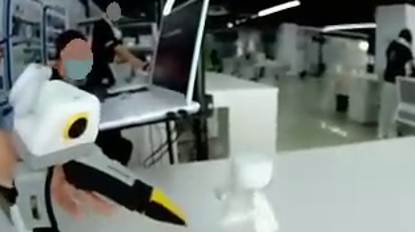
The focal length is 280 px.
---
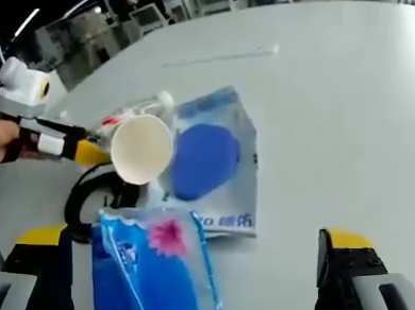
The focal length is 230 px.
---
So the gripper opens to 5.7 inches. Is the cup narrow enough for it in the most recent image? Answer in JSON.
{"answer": true}
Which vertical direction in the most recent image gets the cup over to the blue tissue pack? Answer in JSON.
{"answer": "down"}
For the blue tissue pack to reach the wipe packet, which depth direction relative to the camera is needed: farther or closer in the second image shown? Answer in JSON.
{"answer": "farther"}
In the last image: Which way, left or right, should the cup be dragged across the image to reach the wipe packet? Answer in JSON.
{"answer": "right"}
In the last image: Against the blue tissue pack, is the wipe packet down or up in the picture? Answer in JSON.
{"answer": "up"}
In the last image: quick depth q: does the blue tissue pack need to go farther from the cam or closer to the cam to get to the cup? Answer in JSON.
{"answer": "farther"}
